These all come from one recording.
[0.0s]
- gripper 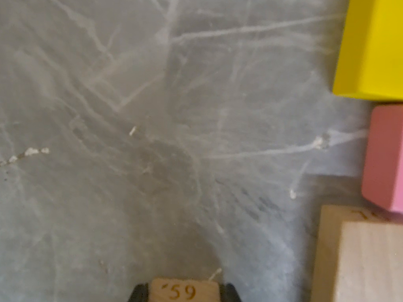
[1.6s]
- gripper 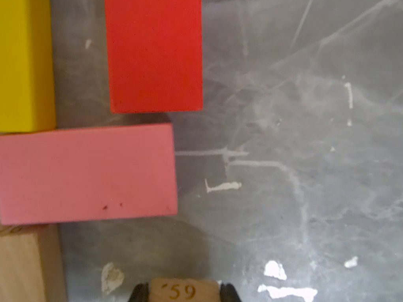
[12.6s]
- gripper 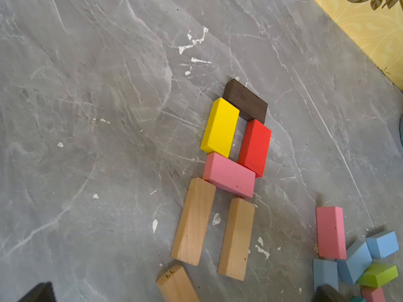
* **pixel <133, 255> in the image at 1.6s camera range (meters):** 0.104
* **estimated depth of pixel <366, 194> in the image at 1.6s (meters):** 0.108
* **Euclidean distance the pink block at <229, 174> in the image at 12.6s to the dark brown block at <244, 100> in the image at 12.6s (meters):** 0.093
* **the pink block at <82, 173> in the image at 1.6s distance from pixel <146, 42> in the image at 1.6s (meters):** 0.044
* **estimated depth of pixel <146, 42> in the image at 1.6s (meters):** 0.080
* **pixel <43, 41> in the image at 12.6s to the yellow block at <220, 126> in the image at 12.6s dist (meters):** 0.188
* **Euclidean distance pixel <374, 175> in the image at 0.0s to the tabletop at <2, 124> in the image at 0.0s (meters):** 0.127
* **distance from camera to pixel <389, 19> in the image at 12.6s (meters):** 0.554
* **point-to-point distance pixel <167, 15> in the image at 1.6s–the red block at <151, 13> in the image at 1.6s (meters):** 0.005
